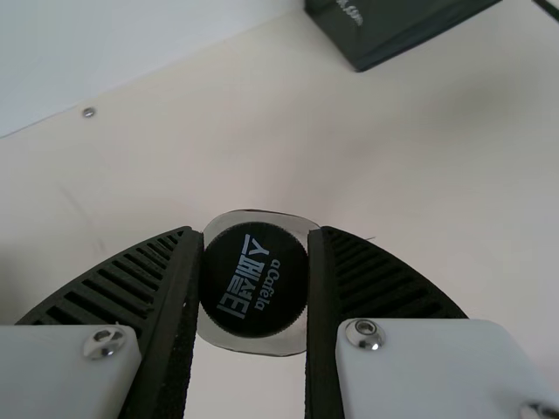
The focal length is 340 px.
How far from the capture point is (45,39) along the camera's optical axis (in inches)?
13.33

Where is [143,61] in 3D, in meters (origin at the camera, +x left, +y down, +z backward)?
(0.166, -0.175, -0.414)

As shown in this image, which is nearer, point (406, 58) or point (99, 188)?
point (99, 188)

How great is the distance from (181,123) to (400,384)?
393mm

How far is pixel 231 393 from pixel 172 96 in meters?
0.34

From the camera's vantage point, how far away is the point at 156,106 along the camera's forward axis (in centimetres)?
41.3

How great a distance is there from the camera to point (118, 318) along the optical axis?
79 millimetres

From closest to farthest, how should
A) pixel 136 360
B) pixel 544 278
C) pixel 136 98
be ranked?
pixel 136 360, pixel 544 278, pixel 136 98

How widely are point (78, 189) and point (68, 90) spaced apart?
0.12 metres

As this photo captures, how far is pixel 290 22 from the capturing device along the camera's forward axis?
1.501 ft

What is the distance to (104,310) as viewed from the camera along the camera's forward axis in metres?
0.08

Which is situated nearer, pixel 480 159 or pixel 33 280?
pixel 33 280

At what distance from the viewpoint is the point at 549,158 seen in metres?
0.38

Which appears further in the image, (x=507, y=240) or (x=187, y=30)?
(x=187, y=30)

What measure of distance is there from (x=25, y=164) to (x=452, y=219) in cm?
47.9

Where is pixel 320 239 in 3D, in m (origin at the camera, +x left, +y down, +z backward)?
(-0.014, 0.012, -0.114)

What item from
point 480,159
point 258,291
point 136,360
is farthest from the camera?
point 480,159

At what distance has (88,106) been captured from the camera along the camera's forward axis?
413 mm

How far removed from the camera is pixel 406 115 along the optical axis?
0.41m

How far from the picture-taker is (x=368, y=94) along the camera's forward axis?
0.42 metres

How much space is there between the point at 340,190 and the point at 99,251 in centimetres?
26.2

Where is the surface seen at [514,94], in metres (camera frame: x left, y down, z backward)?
(-0.288, -0.135, -0.414)
